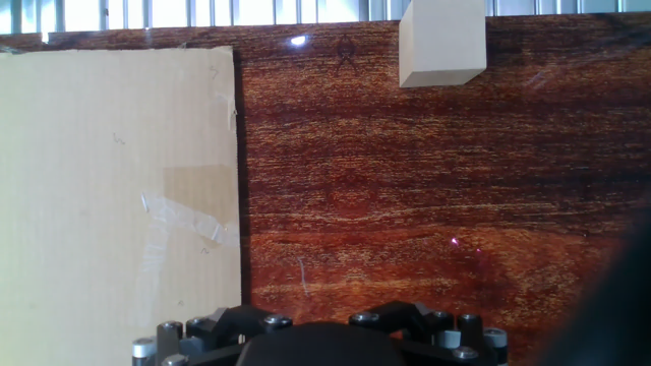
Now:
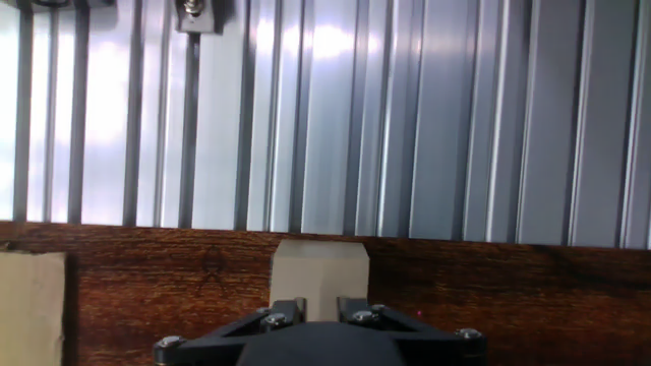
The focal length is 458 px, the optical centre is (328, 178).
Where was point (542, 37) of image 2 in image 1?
out of view
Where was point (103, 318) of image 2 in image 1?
[264, 99]
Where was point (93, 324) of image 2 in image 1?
[256, 105]
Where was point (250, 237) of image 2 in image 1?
[373, 26]
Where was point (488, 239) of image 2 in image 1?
[559, 11]
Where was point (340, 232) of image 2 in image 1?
hidden
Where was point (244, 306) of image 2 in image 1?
[373, 81]
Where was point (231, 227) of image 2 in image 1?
[357, 20]
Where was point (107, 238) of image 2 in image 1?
[262, 35]
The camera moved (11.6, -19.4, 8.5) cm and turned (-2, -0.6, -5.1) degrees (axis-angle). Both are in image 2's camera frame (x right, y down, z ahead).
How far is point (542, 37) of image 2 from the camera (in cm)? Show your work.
In image 1: out of view, so can't triangulate
Estimated depth ≈ 33.4 cm
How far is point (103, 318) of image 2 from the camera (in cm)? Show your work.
In image 1: (264, 99)
Lens distortion: small
With the camera's turn undone = (264, 99) rotated by (2, 0.6, 5.1) degrees = (276, 77)
Parallax in y = 77 − 318 = -241 px
Pixels from centre = 77 − 178 = -101 px
Depth = (focal length × move down − pixels from centre × move ahead) / parallax = (458 × (-19.4) − (-101) × 8.5) / (-241) = (-8885.2 − (-858.5)) / (-241) = -8026.7 / (-241) = 33.3 cm
